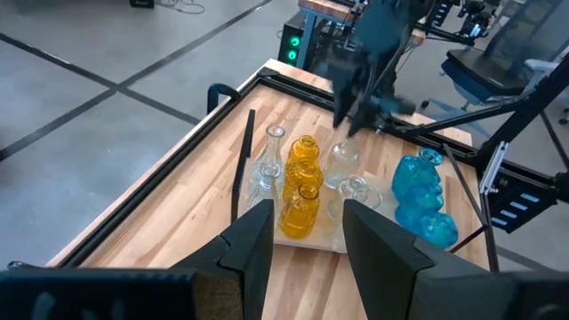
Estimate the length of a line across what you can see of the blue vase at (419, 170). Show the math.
Real size ≈ 11.7 cm
Opposite edges: (392, 185), (442, 159)
Size in pixels = √((442 − 392)² + (185 − 159)²) = 56 px
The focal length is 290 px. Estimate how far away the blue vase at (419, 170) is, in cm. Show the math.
Depth = focal length × real size ÷ size in pixels = 290 × 11.7 ÷ 56 = 60.6 cm
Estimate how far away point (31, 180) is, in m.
1.496
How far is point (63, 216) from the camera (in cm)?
140.0
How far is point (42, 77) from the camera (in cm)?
205.2
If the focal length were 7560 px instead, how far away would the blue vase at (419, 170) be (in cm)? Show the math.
Depth = focal length × real size ÷ size in pixels = 7560 × 11.7 ÷ 56 = 1579.5 cm
